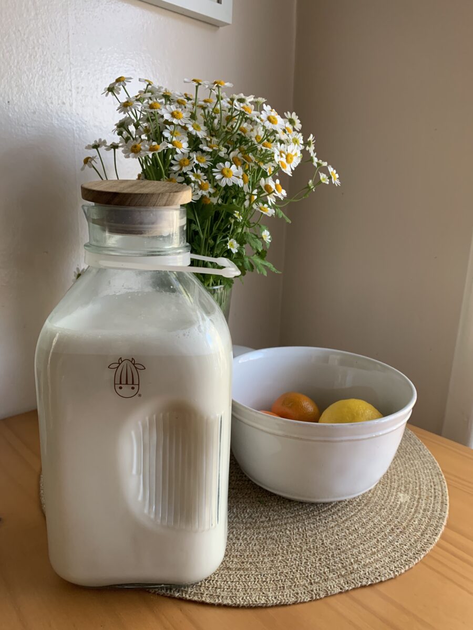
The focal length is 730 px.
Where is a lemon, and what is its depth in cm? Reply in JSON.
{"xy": [349, 412], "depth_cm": 60.9}
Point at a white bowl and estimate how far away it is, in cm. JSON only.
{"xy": [316, 443], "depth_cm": 56.4}
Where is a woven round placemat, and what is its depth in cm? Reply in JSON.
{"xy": [325, 537], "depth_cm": 57.3}
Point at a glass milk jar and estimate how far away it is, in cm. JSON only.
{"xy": [136, 400], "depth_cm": 47.9}
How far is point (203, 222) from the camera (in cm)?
64.5
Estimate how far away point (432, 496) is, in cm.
62.7
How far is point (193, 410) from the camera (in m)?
0.49
